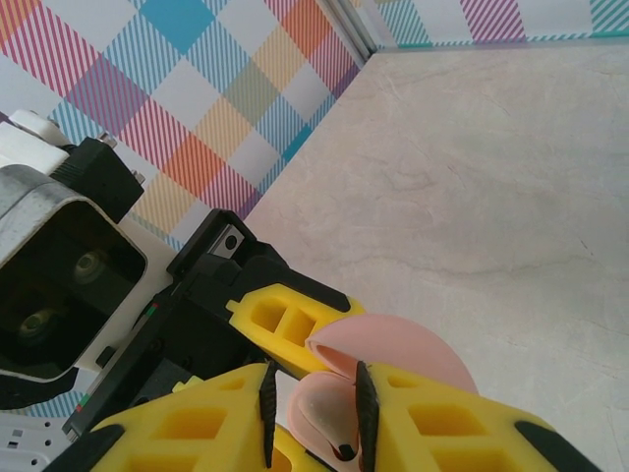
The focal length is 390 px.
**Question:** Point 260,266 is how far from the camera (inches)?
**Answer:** 5.1 in

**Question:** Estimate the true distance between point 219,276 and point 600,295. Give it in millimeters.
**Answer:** 349 mm

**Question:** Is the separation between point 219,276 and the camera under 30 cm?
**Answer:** yep

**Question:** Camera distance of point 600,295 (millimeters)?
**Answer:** 332 mm

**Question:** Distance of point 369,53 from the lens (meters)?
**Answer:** 0.816 m

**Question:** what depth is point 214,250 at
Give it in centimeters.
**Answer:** 15.2 cm

